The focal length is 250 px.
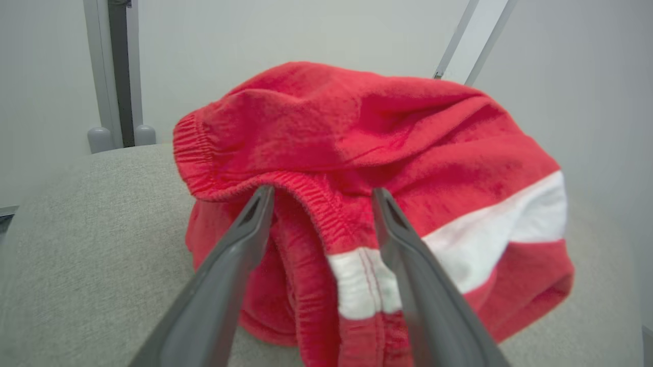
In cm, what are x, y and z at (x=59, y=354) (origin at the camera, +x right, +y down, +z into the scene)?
(-14.6, 9.5, 12.6)

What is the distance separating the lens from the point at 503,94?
2.917 ft

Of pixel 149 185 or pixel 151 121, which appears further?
pixel 151 121

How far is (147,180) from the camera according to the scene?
248 millimetres

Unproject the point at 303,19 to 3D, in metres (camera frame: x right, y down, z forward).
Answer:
(-0.052, -0.391, 0.592)

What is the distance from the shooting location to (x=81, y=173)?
24.9cm

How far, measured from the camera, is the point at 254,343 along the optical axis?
0.473 feet

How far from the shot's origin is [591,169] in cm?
67.6

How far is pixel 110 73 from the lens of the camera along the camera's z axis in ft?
1.451

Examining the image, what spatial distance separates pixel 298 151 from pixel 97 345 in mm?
157

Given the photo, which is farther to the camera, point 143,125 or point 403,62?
point 403,62

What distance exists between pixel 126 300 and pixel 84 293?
0.098 ft

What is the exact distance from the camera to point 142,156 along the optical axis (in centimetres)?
28.9

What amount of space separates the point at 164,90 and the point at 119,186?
367 mm

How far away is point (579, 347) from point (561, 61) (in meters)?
0.884

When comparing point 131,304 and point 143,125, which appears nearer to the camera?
point 131,304

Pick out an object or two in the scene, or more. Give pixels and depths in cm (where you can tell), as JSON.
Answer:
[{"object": "grey seat", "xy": [92, 244], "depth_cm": 18.0}, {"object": "clothing", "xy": [368, 137]}]

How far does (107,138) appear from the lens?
1.610ft
